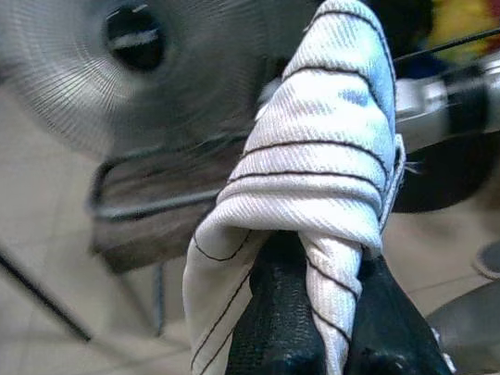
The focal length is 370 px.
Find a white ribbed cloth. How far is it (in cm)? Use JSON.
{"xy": [318, 170], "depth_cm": 6.6}
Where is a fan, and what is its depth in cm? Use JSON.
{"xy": [122, 76], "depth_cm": 66.0}
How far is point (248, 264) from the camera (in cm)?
9.2
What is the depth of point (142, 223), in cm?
79.2
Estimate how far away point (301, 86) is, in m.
0.07
